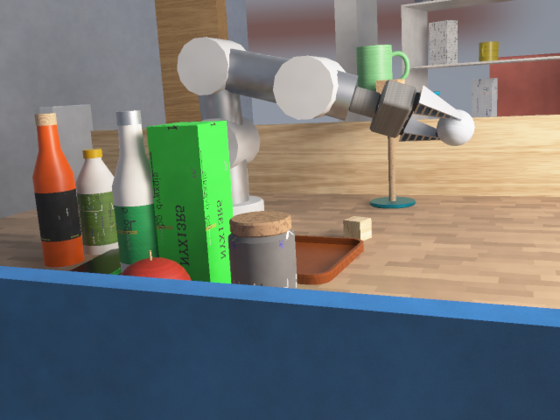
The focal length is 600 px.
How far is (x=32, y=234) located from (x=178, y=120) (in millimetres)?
1205

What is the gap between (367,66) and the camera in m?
1.184

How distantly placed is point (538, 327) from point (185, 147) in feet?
1.754

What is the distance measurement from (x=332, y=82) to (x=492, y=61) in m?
1.491

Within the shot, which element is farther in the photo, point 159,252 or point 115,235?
point 115,235

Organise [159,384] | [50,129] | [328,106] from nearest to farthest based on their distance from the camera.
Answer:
[159,384] < [50,129] < [328,106]

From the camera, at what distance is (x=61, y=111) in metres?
2.511

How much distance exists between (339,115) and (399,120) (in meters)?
0.101

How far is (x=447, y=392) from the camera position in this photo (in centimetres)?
25.3

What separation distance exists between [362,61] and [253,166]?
0.404 metres

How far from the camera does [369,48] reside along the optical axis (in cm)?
117.5

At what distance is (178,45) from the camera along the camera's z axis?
222.7cm

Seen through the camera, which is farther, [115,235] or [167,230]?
[115,235]

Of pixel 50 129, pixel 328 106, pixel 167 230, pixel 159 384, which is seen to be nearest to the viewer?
pixel 159 384

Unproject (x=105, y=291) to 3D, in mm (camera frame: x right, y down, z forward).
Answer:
(-91, 43, 312)

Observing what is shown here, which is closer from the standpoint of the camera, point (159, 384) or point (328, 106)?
point (159, 384)

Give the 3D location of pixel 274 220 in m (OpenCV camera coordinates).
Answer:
(-0.006, 0.011, 0.616)

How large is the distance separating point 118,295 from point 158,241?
0.448 m

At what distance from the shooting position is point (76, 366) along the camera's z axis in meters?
0.331

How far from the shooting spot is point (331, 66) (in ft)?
3.258

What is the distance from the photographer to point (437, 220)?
107.7 centimetres

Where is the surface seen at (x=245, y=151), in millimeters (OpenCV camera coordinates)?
(-66, -111, 1137)

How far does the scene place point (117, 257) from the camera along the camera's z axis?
916 mm
